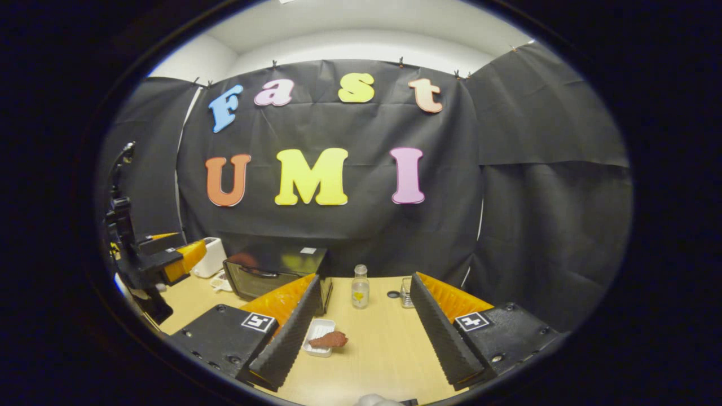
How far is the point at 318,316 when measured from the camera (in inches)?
18.66

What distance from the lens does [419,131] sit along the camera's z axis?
80.3 cm

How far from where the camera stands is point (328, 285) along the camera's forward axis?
0.597 m

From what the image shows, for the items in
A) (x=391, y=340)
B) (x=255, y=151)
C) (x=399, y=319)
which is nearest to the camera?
(x=391, y=340)

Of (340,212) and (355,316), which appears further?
(340,212)

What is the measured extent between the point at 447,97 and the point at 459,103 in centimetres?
9.1

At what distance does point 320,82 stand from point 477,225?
1.267 meters

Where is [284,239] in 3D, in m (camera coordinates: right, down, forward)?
(-0.383, 0.181, 0.840)

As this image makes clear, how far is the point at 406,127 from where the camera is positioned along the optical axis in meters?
0.805

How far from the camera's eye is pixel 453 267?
885 millimetres

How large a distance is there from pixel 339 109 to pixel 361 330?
104.8 centimetres

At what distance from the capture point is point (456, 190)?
0.841m

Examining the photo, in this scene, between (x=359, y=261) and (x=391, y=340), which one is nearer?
(x=391, y=340)

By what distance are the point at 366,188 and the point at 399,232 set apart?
284mm

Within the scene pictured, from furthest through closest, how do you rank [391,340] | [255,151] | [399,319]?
1. [255,151]
2. [399,319]
3. [391,340]

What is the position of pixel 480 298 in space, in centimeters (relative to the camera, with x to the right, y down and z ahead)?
(68.5, 58.5, 74.7)

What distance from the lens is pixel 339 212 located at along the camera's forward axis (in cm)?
84.3

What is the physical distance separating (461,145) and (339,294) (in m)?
0.999

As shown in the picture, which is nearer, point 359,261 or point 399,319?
point 399,319

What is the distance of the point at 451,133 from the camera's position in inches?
31.79

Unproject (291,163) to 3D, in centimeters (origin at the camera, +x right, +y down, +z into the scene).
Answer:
(-34.0, -24.9, 81.4)

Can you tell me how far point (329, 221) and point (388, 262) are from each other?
0.378 meters

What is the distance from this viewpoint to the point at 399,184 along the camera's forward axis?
818 mm
